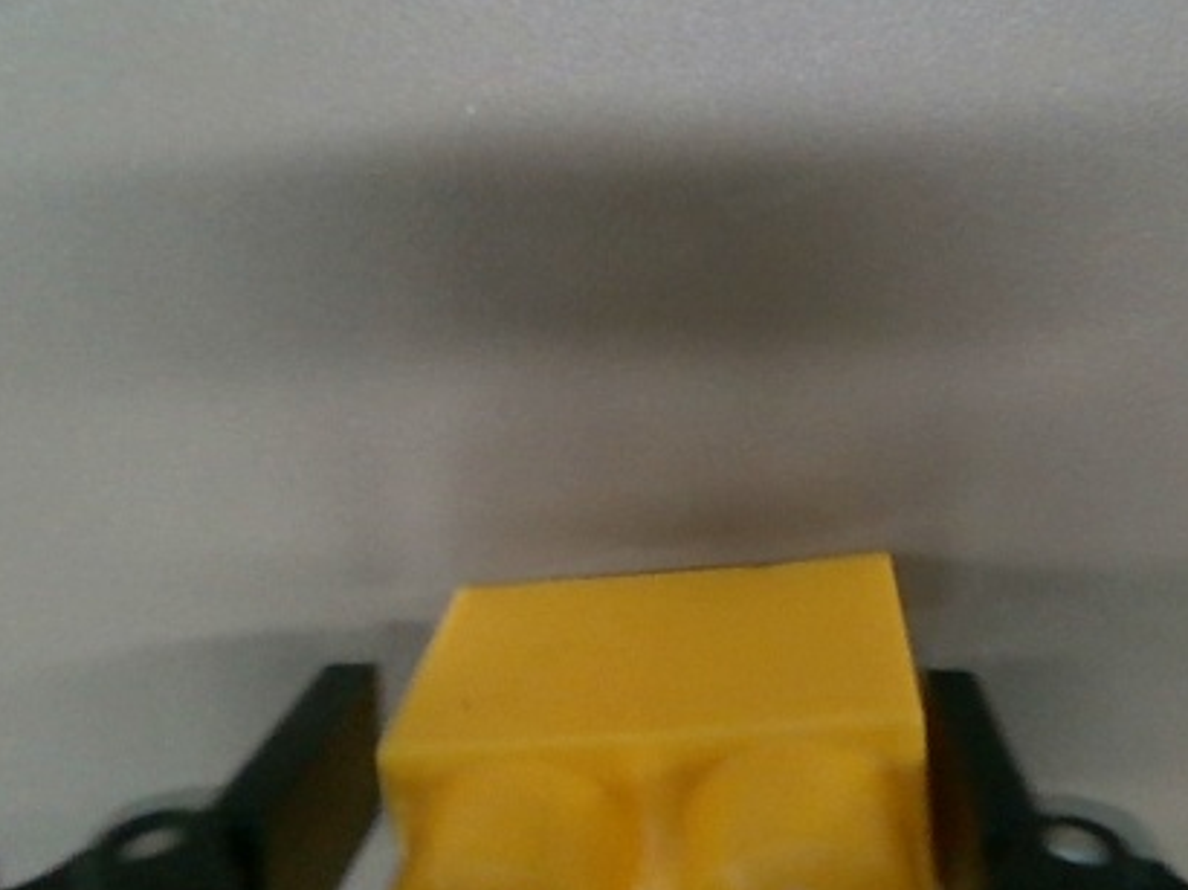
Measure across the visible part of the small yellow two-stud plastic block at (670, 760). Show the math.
Physical size ≈ 6.2 cm
Endpoints: (381, 760), (922, 760)
Size in the image = 922 - 381 = 541 px
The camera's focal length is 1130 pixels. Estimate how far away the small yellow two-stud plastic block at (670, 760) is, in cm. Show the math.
Distance = focal length * physical size / size in the image = 1130 * 6.2 / 541 = 13.0 cm
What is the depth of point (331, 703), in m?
0.142
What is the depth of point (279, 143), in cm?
14.4
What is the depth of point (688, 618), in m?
0.148
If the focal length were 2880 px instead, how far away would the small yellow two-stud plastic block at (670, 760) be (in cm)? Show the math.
Distance = focal length * physical size / size in the image = 2880 * 6.2 / 541 = 33.0 cm
